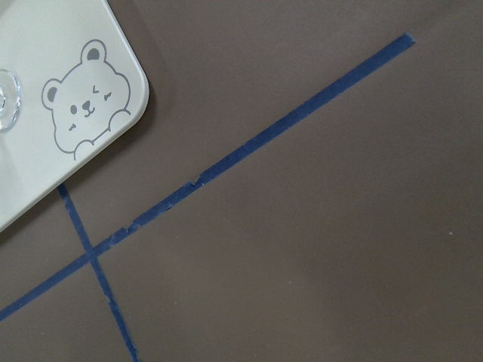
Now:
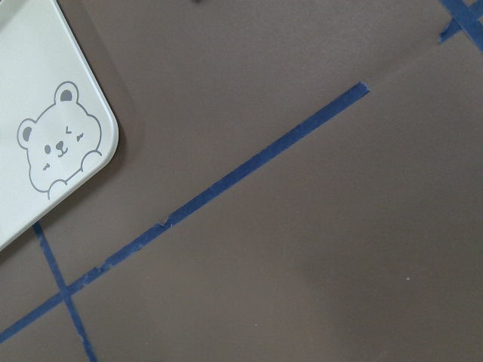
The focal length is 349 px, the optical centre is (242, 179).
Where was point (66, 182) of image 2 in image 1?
[92, 142]
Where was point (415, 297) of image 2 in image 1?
[458, 252]
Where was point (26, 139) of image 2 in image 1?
[51, 100]
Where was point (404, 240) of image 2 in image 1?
[448, 195]
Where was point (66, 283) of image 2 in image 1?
[92, 244]
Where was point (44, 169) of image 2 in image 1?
[70, 129]
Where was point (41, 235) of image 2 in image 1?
[67, 196]
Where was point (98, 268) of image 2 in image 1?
[126, 229]
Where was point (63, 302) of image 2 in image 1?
[88, 263]
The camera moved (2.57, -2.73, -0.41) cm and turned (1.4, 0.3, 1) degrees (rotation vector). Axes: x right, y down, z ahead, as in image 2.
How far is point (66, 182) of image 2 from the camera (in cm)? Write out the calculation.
Match in image 1: (92, 142)
Lens distortion: small
Corrected for the turn = (92, 142) rotated by (-1.4, -0.3, -1) degrees = (90, 153)
Disparity in y = 153 − 182 = -29 px
Pixels from centre = 153 − 179 = -26 px
Depth = (focal length × move down − pixels from centre × move ahead) / disparity = (349 × (-2.73) − (-26) × (-0.41)) / (-29) = (-952.77 − 10.66) / (-29) = -963.43 / (-29) = 33.2 cm
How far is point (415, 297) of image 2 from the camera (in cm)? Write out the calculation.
Match in image 1: (458, 252)
Lens distortion: small
Corrected for the turn = (458, 252) rotated by (-1.4, -0.3, -1) degrees = (458, 257)
Disparity in x = 458 − 415 = 43 px
Pixels from centre = 458 − 242 = 216 px
Depth = (focal length × move right − pixels from centre × move ahead) / disparity = (349 × 2.57 − 216 × (-0.41)) / 43 = (896.93 − (-88.56)) / 43 = 985.49 / 43 = 22.9 cm
